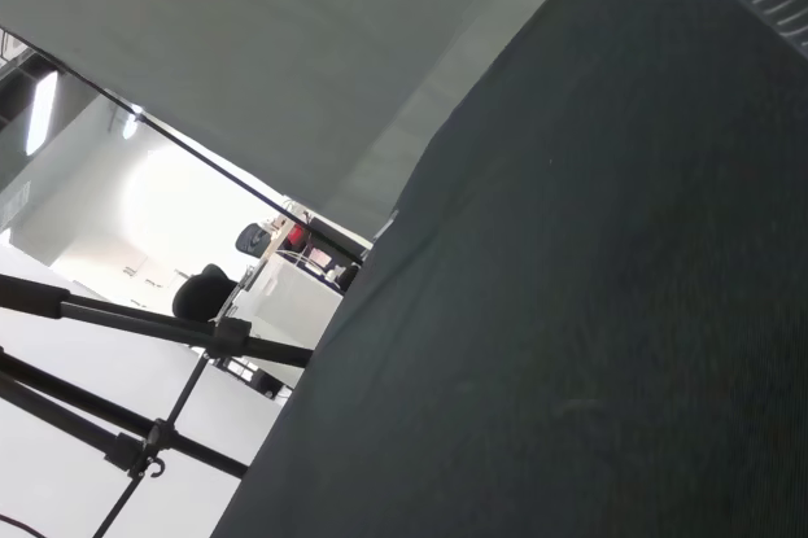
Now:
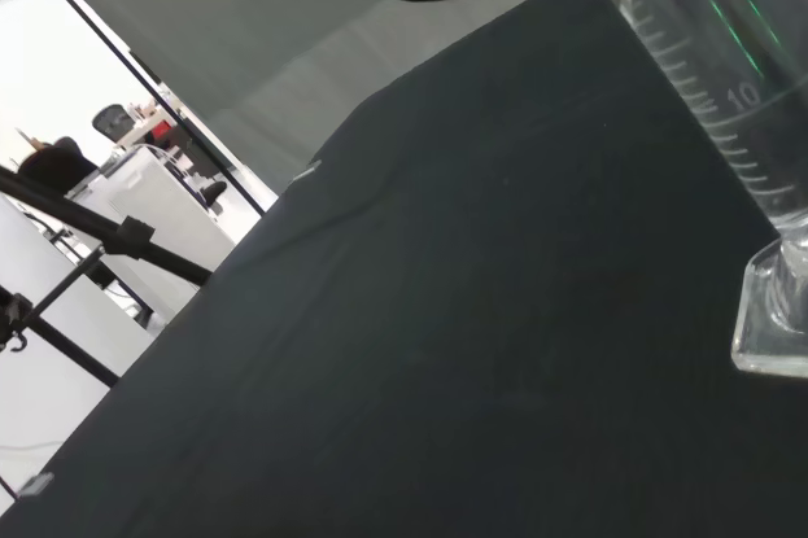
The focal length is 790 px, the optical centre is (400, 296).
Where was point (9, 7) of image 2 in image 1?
[143, 165]
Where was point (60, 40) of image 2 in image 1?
[192, 182]
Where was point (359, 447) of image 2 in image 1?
[424, 507]
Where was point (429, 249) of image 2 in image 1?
[486, 258]
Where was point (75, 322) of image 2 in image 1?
[249, 432]
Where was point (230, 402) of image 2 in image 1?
[318, 483]
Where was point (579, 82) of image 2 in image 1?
[617, 27]
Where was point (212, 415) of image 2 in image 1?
[304, 501]
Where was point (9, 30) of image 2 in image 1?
[148, 186]
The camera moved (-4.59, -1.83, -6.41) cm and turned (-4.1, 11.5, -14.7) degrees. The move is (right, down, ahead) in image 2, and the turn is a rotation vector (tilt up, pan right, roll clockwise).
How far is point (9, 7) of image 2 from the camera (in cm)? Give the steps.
In image 1: (143, 165)
Lens distortion: small
With the camera's turn undone = (143, 165) rotated by (4.1, -11.5, 14.7) degrees = (4, 3)
Disparity in x = 4 - 9 = -5 px, too small to triangulate
Estimated depth ≈ 712.8 cm
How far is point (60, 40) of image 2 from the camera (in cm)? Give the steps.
In image 1: (192, 182)
Lens distortion: small
With the camera's turn undone = (192, 182) rotated by (4.1, -11.5, 14.7) degrees = (55, 38)
Disparity in x = 55 - 60 = -5 px, too small to triangulate
Estimated depth ≈ 725.8 cm
